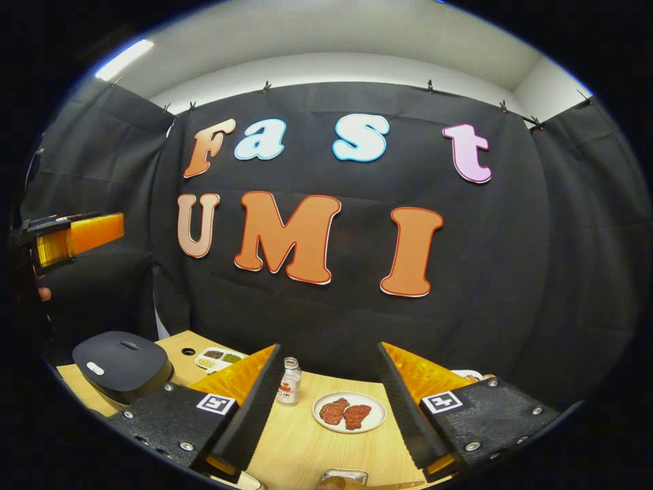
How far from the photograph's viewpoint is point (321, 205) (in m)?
0.677

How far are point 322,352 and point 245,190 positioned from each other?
0.705 meters

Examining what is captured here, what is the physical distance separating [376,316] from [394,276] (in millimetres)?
153

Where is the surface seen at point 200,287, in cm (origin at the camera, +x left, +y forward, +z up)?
(52.3, 78.4, -19.6)

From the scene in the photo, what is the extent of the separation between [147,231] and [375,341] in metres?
1.125

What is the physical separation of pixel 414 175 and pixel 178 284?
1.064 m

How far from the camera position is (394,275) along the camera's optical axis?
2.062 feet

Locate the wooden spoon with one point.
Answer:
(368, 484)

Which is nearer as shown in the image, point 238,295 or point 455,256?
point 455,256

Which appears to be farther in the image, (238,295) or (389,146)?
(238,295)

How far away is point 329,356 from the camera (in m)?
0.666

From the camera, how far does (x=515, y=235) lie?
0.540 metres

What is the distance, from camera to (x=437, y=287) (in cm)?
59.8

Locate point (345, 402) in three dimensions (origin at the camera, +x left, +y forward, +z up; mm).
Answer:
(-53, 462, -500)

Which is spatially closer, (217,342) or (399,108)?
(399,108)

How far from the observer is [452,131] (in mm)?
595

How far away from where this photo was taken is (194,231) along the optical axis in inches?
30.98

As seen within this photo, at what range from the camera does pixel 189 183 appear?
2.602ft
